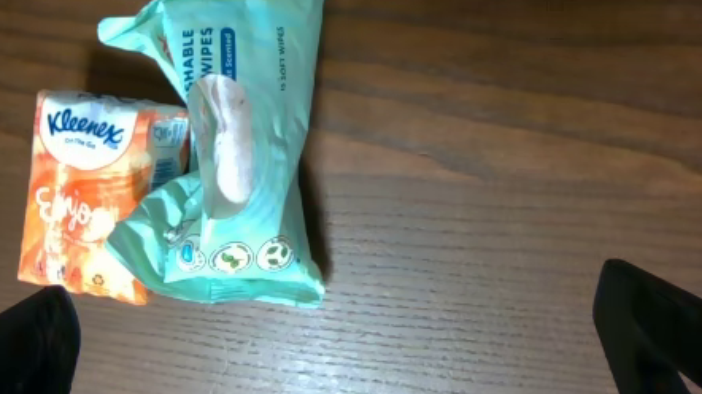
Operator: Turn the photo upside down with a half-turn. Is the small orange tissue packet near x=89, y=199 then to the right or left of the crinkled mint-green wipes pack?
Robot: Right
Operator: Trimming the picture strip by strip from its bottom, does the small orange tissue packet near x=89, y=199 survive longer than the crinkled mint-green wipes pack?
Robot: No
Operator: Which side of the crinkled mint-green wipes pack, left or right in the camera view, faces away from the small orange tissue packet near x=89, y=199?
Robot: Right
